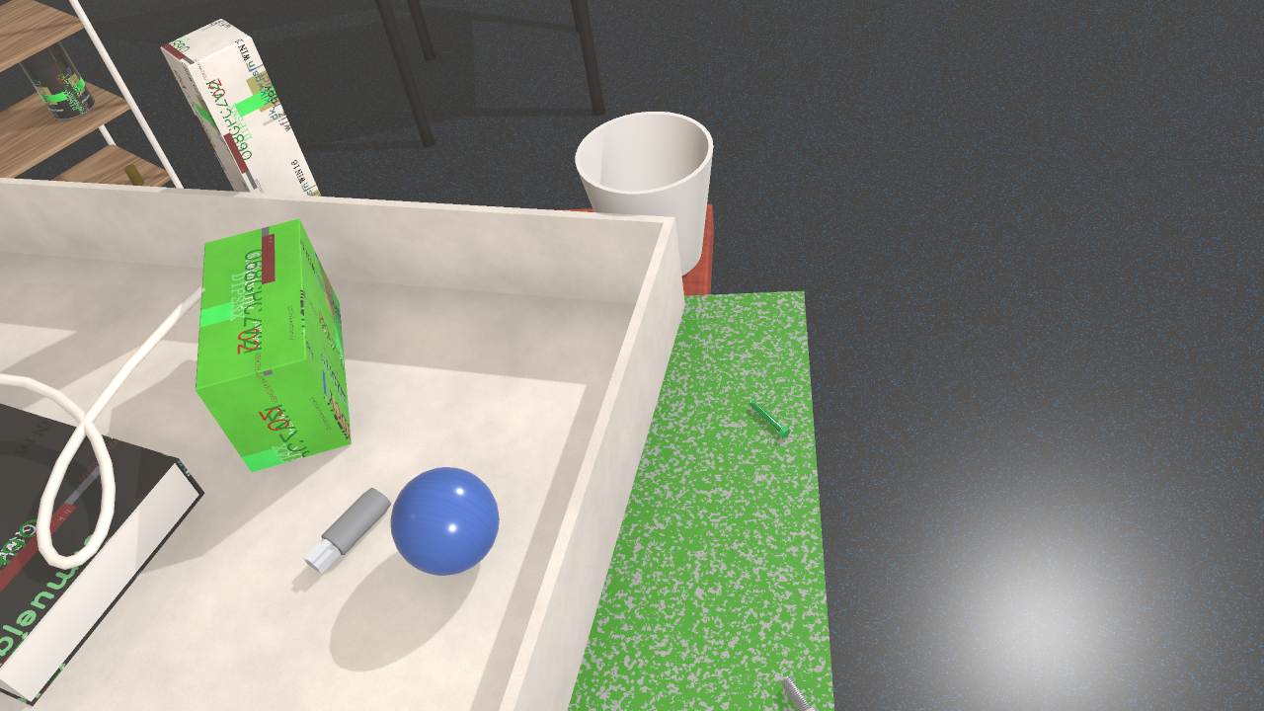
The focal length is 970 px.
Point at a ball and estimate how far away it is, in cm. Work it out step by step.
Pixel: (444, 520)
Edge pixels: (396, 545), (493, 496)
Size in the image = sqrt((493 - 396)**2 + (545 - 496)**2) = 109 px
Physical size ~ 5.4 cm
Distance = focal length * physical size / size in the image = 970 * 5.4 / 109 = 48.1 cm
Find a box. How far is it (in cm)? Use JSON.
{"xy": [272, 347], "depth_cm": 55.4}
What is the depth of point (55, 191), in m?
0.714
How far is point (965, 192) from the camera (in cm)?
181.0
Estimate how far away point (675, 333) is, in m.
0.633
